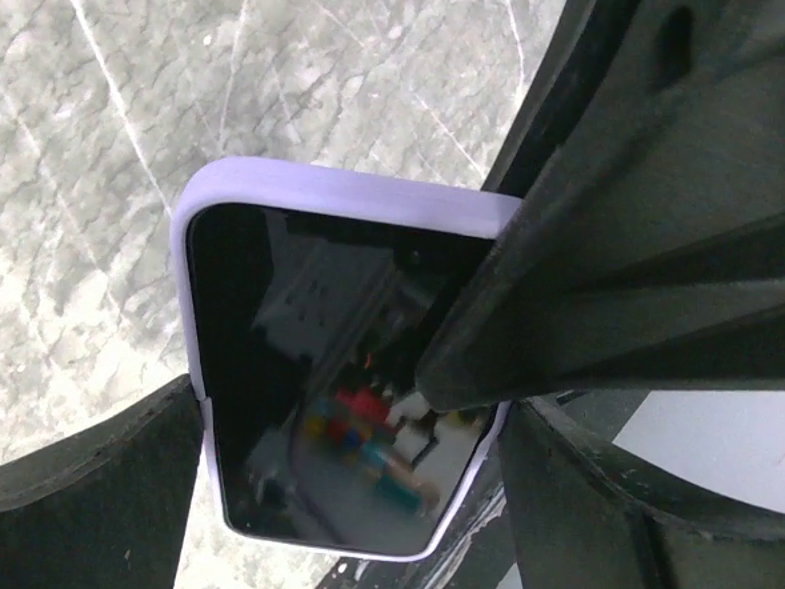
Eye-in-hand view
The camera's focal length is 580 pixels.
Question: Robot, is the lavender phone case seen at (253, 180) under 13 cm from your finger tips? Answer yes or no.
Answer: yes

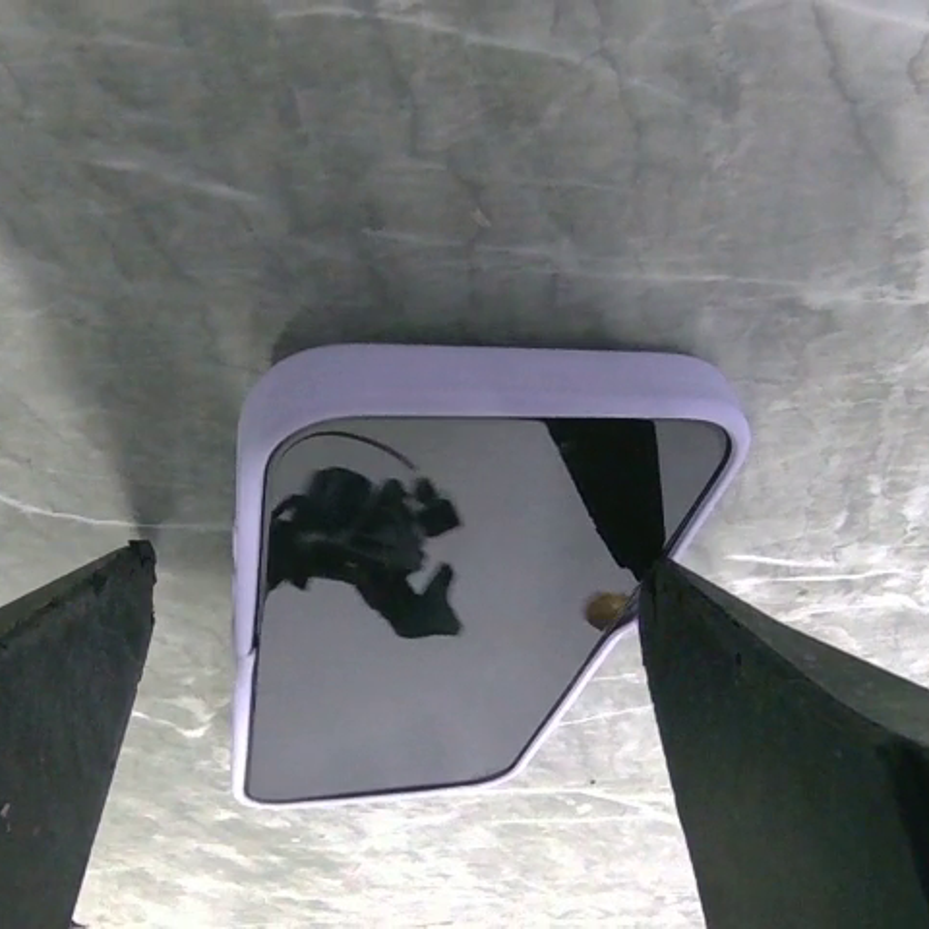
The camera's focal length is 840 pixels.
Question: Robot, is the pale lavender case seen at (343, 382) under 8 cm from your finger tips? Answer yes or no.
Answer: yes

